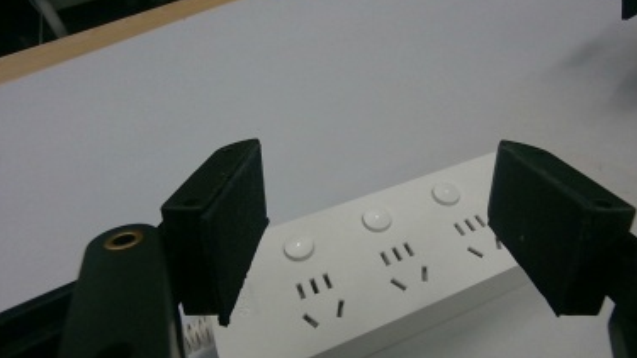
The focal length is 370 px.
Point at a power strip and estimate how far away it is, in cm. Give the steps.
Position in the image: (371, 270)
Endpoints: (340, 206), (387, 344)
Size in the image = √((387 - 340)² + (344 - 206)²) = 146 px
Actual size ≈ 7.1 cm
Distance from the camera = focal length × actual size / size in the image = 370 × 7.1 / 146 = 18.0 cm
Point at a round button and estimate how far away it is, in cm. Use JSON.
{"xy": [374, 219], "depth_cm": 19.1}
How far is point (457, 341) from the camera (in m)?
0.181
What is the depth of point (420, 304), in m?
0.162
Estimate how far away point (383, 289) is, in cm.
16.7
